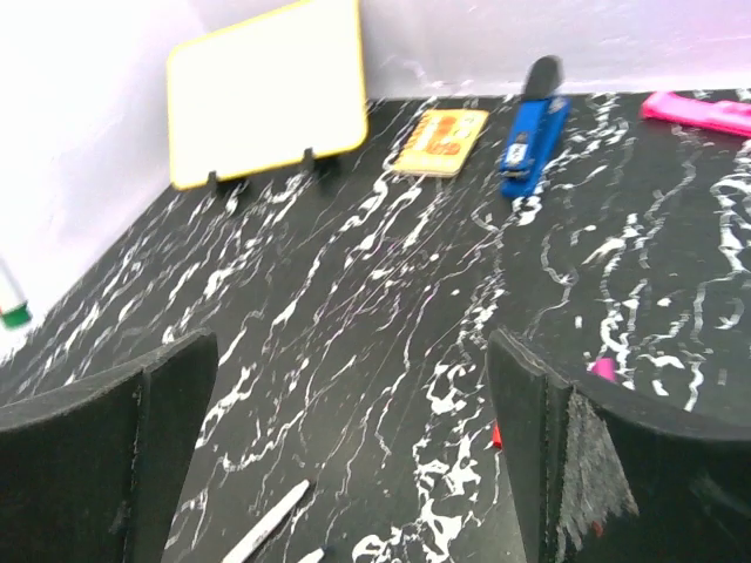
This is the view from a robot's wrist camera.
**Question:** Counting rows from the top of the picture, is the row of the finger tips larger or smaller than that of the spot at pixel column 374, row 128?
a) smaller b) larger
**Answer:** b) larger

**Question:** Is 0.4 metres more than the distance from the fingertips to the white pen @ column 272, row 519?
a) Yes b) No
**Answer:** a) Yes

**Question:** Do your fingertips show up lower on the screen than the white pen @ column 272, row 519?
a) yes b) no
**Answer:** b) no

